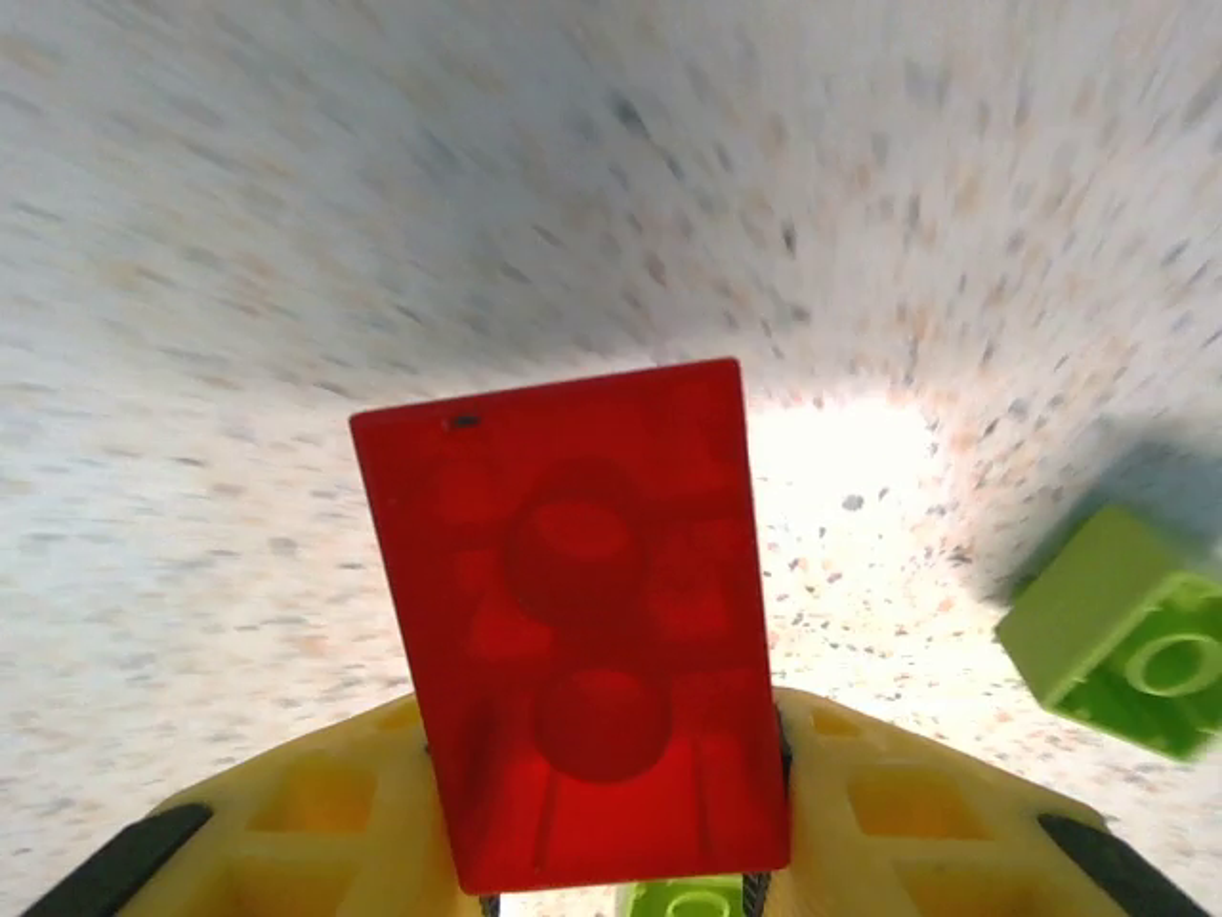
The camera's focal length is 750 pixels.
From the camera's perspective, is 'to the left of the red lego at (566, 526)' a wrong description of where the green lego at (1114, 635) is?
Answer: yes
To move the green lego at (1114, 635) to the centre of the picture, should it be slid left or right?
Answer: left
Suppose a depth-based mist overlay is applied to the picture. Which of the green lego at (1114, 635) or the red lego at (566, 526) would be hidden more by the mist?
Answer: the green lego
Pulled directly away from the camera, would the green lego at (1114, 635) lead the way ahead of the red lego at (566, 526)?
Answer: yes
